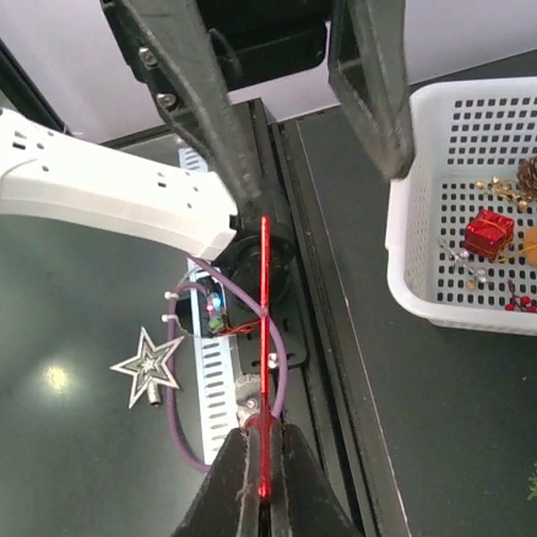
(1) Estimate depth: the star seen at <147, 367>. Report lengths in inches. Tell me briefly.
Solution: The star seen at <147, 367> appears at a camera distance of 20.9 inches.
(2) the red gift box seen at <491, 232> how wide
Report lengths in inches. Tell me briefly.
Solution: The red gift box seen at <491, 232> is approximately 1.8 inches in width.
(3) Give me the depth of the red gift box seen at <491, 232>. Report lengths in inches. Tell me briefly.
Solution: The red gift box seen at <491, 232> has a depth from the camera of 18.6 inches.
